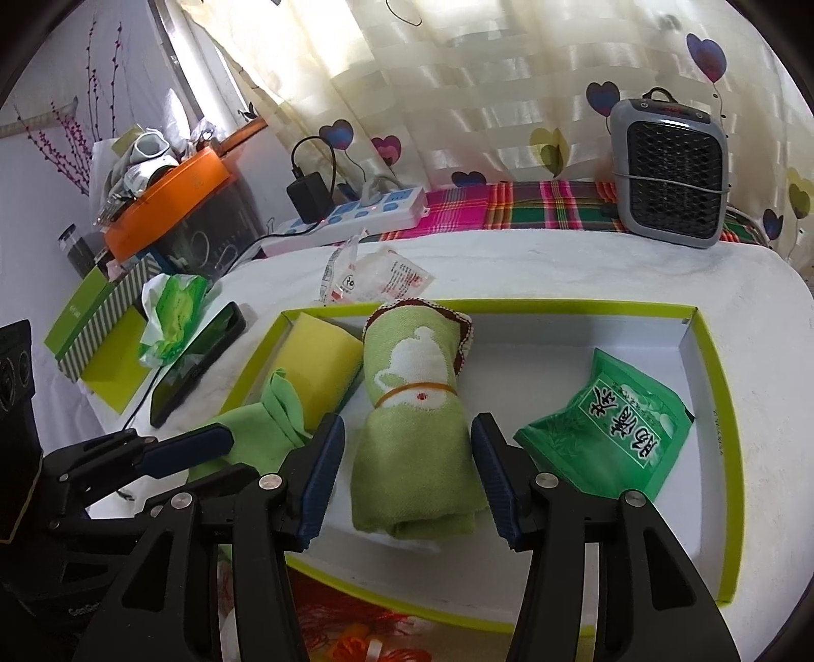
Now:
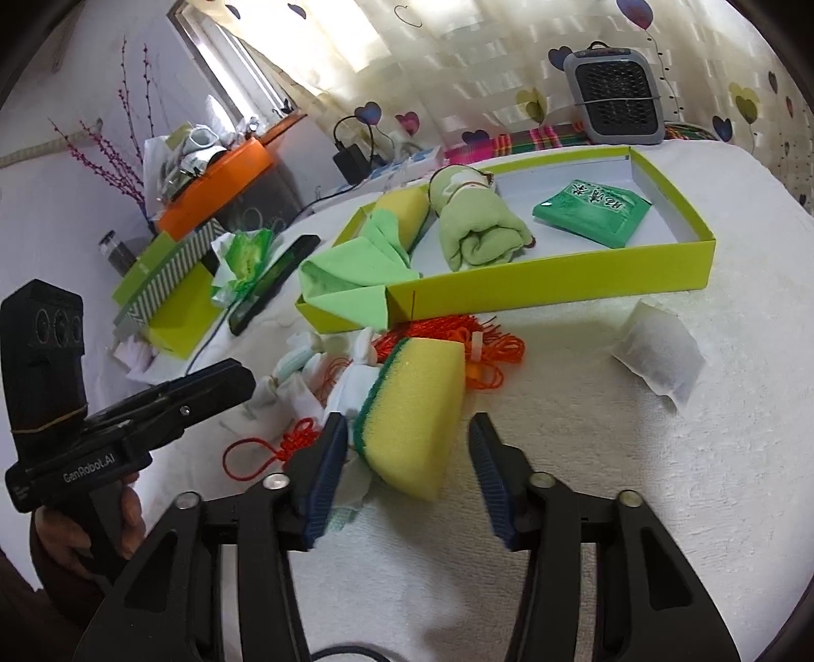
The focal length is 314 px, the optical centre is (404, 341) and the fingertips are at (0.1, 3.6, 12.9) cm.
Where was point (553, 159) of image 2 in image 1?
[575, 308]
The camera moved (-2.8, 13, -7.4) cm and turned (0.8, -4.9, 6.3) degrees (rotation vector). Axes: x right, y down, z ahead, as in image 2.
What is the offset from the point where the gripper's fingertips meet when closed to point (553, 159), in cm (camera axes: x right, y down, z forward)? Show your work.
Match in image 1: (575, 308)
Lens distortion: too large to triangulate
Depth by eye ~ 21.4 cm
Right of the camera ~ 12.8 cm
Down from the camera ~ -15.6 cm
Offset = (right, down, depth) - fingertips = (12.8, -15.6, 21.4) - (0.1, 3.6, 12.9) = (12.7, -19.2, 8.5) cm
Is that point where the fingertips would close? no
